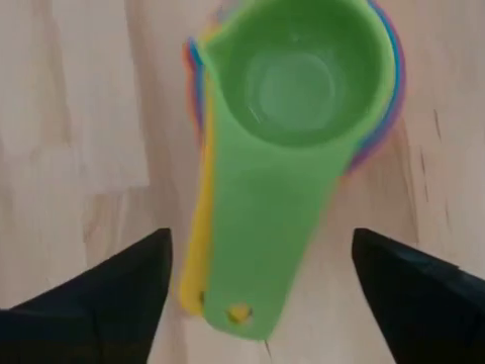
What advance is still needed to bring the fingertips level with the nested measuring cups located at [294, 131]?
1.2 inches
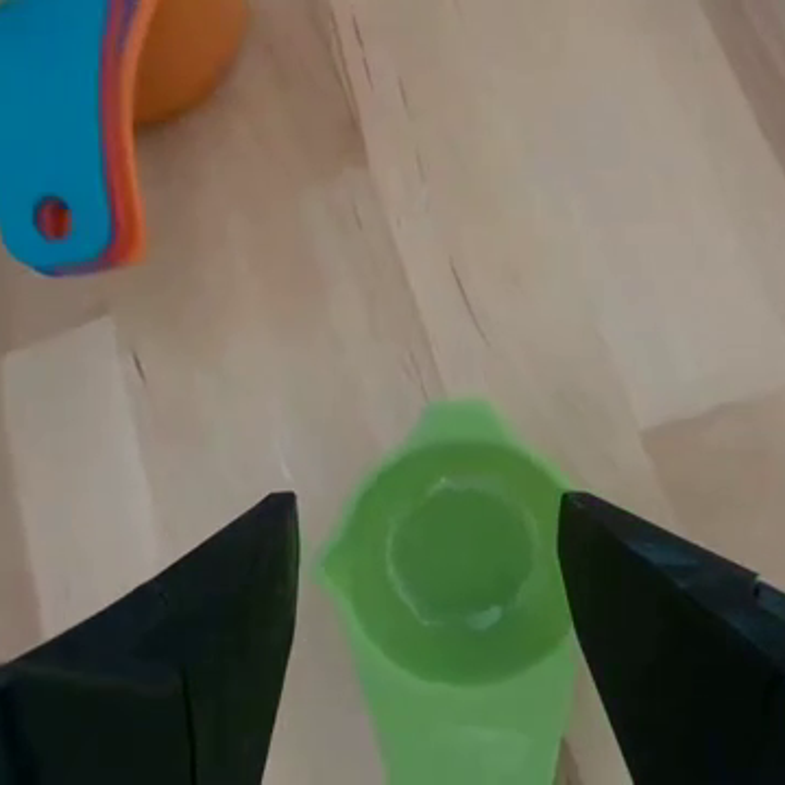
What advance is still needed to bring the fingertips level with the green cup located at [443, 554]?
2.2 inches
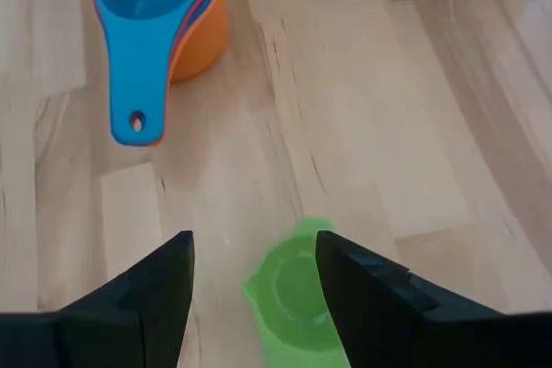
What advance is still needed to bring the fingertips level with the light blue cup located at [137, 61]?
3.9 inches
